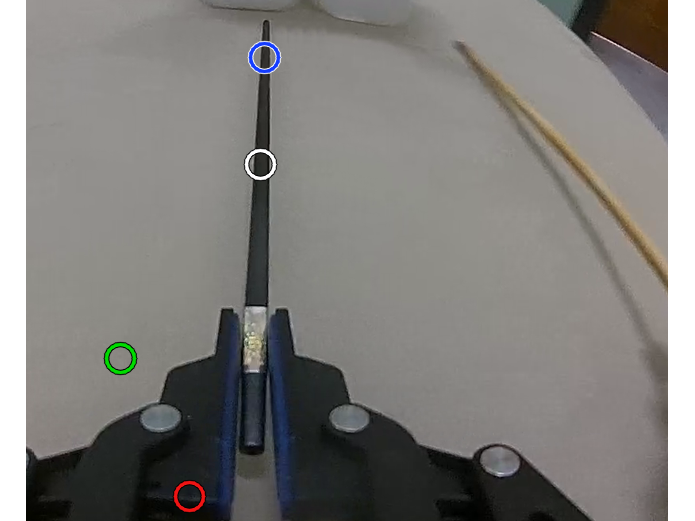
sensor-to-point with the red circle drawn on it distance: 62 mm.
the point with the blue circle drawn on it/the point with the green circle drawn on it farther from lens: The point with the blue circle drawn on it.
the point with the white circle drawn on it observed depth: 167 mm.
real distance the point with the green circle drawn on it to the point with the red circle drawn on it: 79 mm.
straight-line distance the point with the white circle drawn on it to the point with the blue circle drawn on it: 88 mm.
